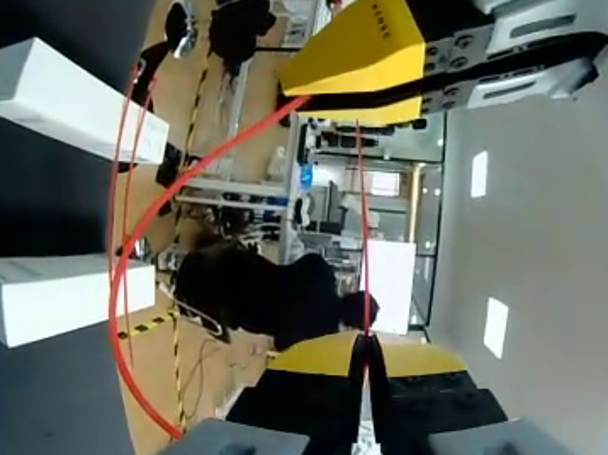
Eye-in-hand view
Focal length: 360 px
Estimate depth: the spot at pixel [557, 218].
Somewhere near 2.28 metres.

Which is nearer to the camera, would you say: the spot at pixel [78, 301] or the spot at pixel [209, 216]?
That would be the spot at pixel [78, 301].

Of the spot at pixel [576, 238] and the spot at pixel [343, 248], is the latter farther from the camera? Write 1 for yes and 0 for no.
1

Compute the norm of the vector from the spot at pixel [433, 330] to the spot at pixel [576, 238].
Looks like 3.94 metres.

Need the camera-distance difference: the spot at pixel [433, 330] minus the spot at pixel [495, 338].
The spot at pixel [433, 330] sits 2.20 metres further back.

